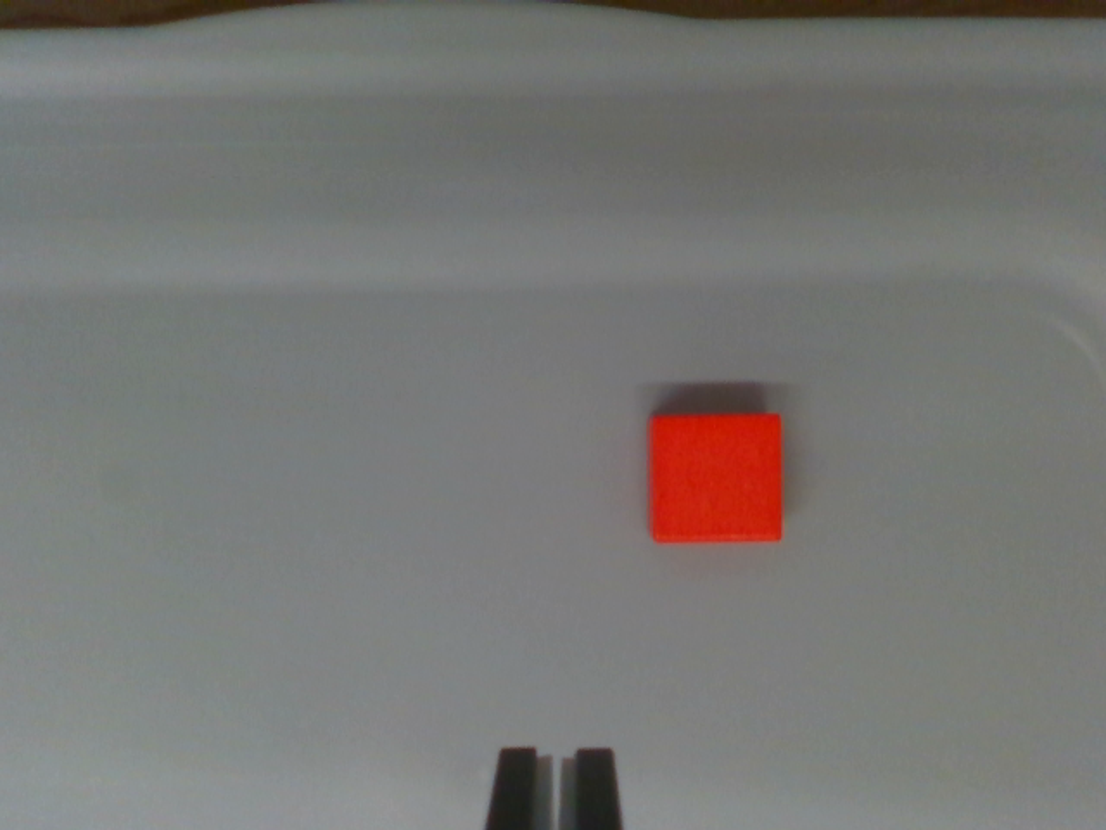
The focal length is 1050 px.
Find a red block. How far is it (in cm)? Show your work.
Position in the image: (716, 466)
Endpoints: (650, 478), (781, 478)
Size in the image = 781 − 650 = 131 px
True size ≈ 4.6 cm
Distance from the camera = focal length × true size / size in the image = 1050 × 4.6 / 131 = 36.9 cm
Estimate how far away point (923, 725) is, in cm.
38.6
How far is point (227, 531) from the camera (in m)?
0.38
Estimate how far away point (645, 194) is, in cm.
38.4
